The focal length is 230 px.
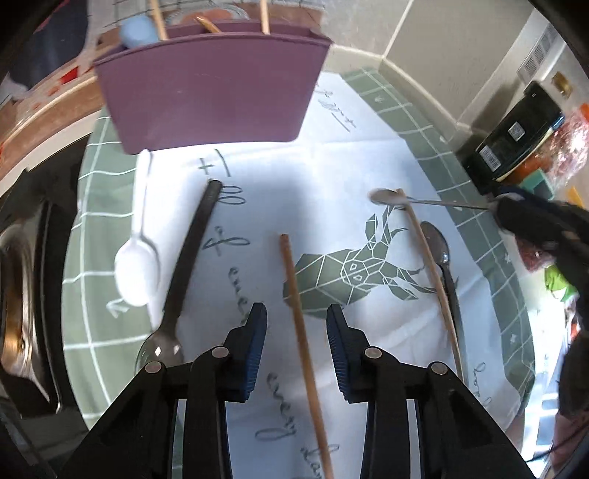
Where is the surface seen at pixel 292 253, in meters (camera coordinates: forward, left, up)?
(0.158, 0.002, -0.003)

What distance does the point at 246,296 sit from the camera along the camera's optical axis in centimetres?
14.1

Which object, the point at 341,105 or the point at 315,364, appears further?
the point at 341,105

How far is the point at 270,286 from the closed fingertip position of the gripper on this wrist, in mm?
25

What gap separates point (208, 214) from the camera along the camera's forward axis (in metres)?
0.155

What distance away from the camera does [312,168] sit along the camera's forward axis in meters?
0.193

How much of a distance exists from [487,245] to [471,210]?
49 millimetres

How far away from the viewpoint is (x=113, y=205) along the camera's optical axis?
135 mm

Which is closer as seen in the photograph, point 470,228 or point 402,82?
point 470,228

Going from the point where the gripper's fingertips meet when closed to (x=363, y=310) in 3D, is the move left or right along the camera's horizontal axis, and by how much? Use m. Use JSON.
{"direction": "right", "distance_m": 0.048}

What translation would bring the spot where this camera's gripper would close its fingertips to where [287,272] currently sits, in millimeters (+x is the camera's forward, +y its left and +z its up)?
(22, 5, 19)

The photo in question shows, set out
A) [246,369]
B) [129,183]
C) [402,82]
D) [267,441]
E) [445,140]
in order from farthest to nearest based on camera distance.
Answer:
[402,82]
[445,140]
[129,183]
[267,441]
[246,369]

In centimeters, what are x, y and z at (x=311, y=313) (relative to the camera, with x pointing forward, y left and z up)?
(14.5, -1.1, -4.2)

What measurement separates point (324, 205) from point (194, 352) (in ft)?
0.472

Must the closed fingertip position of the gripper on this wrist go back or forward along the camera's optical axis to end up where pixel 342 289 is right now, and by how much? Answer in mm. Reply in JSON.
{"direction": "forward", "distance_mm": 25}

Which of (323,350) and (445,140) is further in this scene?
(445,140)

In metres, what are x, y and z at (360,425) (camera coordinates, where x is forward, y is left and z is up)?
(0.116, -0.045, -0.121)

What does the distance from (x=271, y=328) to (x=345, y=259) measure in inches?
2.88

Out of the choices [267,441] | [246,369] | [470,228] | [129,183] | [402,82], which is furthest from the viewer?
[402,82]

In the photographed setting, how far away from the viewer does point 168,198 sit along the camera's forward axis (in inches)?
6.03

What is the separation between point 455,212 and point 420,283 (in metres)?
0.119

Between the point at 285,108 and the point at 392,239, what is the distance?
5.64 inches

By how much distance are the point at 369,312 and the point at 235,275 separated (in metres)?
0.096

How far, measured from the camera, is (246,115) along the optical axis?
0.532 feet

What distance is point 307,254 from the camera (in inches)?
6.32

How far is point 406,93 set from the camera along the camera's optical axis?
273mm

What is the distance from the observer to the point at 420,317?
15.5 centimetres
